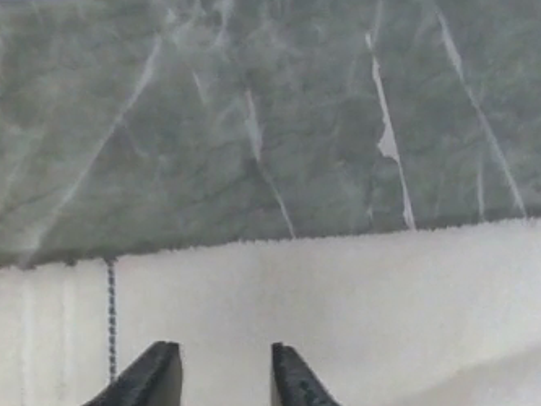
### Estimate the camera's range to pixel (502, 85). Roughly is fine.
33 cm

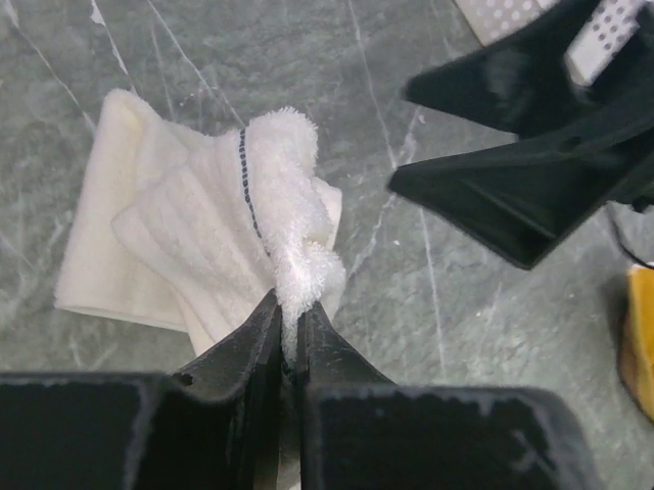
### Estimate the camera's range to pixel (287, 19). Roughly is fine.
42 cm

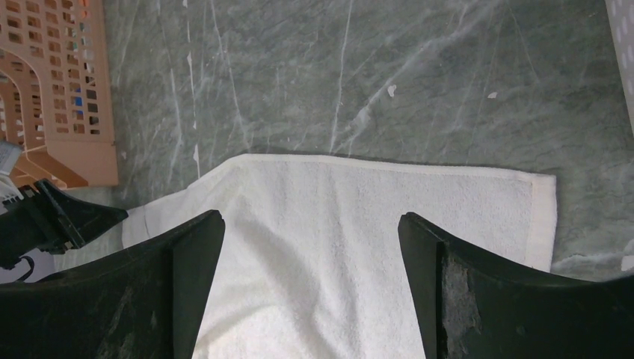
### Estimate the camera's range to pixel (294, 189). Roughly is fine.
33 cm

